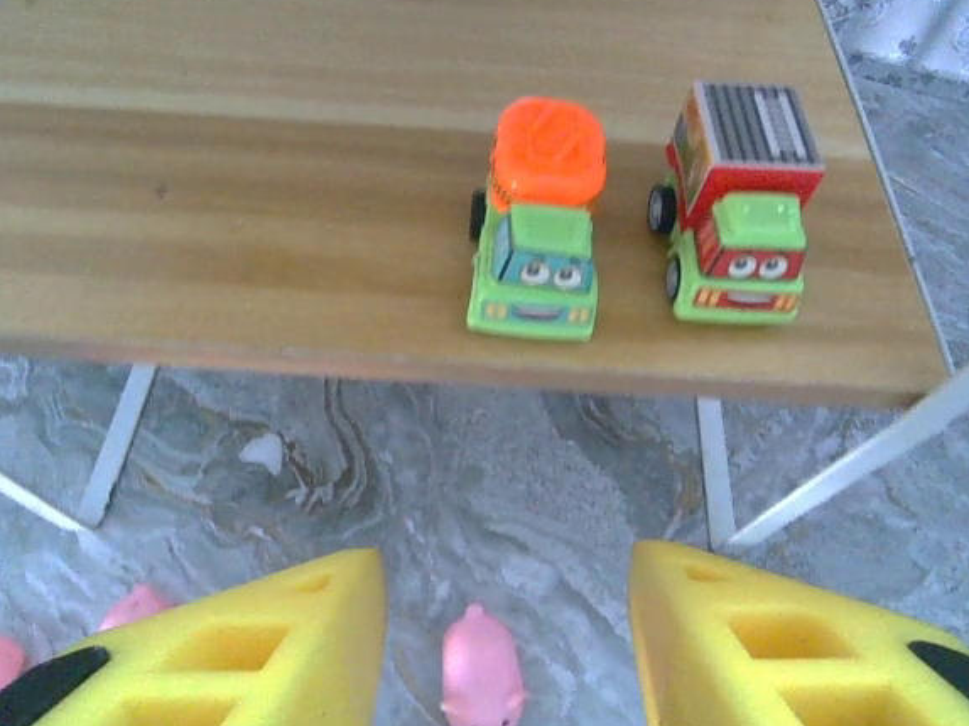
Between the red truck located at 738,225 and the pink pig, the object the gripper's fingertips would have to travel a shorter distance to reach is the red truck.
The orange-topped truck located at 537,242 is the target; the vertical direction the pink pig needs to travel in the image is up.
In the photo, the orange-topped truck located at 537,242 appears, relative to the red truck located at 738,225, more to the left.
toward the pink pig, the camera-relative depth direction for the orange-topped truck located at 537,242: farther
